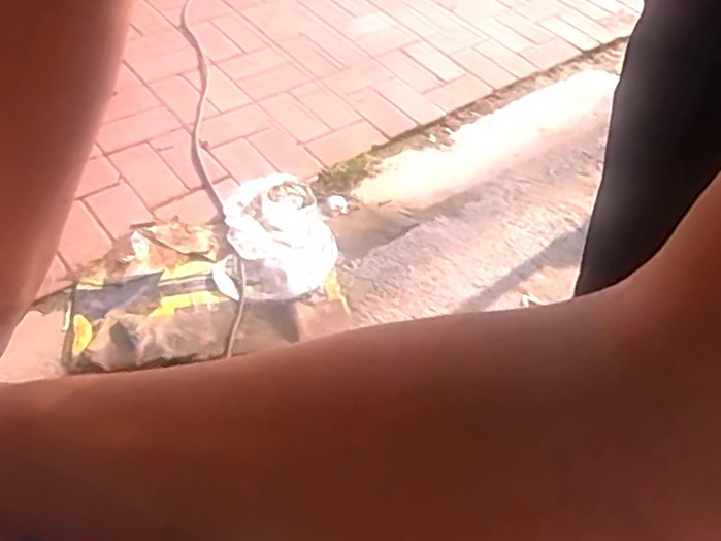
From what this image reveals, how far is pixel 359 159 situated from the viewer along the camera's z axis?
1514mm

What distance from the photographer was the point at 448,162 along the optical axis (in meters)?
1.546

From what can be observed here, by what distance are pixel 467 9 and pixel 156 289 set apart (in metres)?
1.383

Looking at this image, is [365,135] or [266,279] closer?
[266,279]

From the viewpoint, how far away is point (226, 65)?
1.689 m

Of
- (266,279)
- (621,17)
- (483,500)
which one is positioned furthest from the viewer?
(621,17)

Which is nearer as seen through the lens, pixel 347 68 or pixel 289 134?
pixel 289 134

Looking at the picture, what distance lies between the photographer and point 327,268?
4.174ft

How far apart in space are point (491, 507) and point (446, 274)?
1.162 metres

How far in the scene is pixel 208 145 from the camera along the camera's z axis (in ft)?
4.879

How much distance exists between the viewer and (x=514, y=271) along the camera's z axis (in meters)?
1.327

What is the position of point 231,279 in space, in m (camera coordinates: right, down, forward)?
(-0.241, 0.016, 1.237)

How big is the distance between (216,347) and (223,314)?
0.226 ft

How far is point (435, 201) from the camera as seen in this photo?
1.435m

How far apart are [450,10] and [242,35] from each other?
66.8 cm

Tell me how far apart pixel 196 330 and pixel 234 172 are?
43.4cm

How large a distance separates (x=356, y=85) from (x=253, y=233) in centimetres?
61.5

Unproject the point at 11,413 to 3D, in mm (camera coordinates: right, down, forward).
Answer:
(-137, 56, 262)

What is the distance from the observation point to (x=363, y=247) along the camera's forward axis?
4.327ft

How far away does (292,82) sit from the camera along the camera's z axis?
171.2 cm

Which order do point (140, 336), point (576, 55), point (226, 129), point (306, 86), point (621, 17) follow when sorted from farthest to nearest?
point (621, 17) > point (576, 55) > point (306, 86) > point (226, 129) > point (140, 336)

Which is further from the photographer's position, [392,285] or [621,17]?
[621,17]

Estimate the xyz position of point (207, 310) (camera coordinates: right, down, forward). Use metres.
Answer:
(-0.273, 0.071, 1.186)
